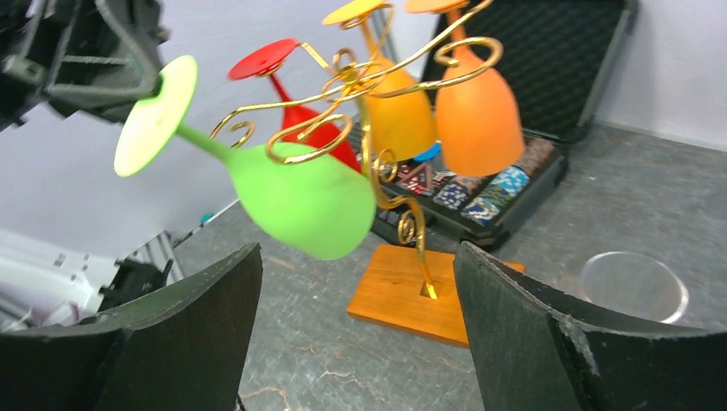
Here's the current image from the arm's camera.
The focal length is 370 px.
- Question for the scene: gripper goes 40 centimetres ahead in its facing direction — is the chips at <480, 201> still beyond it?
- no
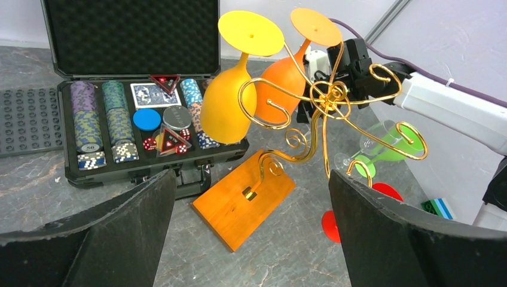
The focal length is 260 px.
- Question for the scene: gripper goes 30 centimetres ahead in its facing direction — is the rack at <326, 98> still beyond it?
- no
